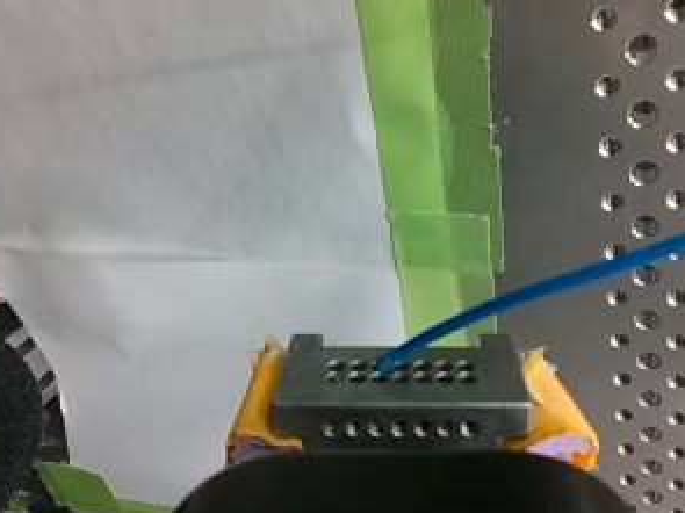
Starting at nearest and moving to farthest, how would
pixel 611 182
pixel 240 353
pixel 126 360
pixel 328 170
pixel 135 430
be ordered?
pixel 611 182
pixel 328 170
pixel 240 353
pixel 126 360
pixel 135 430

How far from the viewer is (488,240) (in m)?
0.257

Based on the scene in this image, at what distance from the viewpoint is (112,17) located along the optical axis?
27.6 cm

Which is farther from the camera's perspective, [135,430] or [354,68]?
[135,430]

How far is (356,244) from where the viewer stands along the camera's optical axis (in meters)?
0.283

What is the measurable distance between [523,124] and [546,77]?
0.017 m

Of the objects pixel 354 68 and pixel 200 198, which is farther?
pixel 200 198

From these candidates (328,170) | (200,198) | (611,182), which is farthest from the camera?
(200,198)

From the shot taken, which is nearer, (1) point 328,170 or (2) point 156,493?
(1) point 328,170

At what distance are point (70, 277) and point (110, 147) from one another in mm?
102

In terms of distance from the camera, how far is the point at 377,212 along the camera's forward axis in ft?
0.885

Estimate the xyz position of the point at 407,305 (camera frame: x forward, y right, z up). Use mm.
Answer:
(288, 27, -20)

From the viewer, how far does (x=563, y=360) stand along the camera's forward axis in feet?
0.914

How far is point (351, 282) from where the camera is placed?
0.296 metres

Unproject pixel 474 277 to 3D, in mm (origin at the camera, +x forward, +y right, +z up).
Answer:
(268, 51, -8)

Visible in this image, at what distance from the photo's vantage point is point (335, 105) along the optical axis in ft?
0.825

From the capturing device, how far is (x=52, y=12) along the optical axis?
288 millimetres

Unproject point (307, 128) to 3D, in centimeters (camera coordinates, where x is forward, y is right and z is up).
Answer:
(26.3, -1.3, 4.7)

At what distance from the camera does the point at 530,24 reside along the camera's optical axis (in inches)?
8.28

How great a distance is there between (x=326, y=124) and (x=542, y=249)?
0.300ft

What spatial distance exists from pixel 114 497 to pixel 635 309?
1.261 ft

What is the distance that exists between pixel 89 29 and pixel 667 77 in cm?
21.4

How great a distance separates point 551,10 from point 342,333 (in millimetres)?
166
